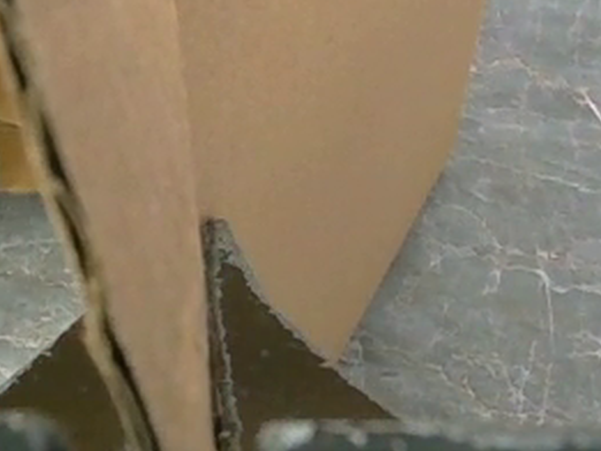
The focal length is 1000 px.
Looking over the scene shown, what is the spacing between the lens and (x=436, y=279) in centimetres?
37.1

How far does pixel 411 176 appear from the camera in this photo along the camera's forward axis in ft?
1.105

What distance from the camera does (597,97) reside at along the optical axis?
0.411m

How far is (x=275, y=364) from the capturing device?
0.092m

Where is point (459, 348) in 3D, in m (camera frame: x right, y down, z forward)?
(0.054, 0.042, 0.359)

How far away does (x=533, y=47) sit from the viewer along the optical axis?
1.387 feet

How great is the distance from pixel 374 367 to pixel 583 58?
0.163 metres

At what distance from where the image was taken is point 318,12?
177 mm

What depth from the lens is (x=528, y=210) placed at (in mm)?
386

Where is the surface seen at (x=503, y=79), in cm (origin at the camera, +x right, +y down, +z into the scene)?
(8.2, -6.1, 41.5)

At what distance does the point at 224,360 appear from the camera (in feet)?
0.306

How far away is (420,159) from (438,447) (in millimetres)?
307

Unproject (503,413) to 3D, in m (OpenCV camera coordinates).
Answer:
(0.066, 0.062, 0.348)

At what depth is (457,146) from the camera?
398mm
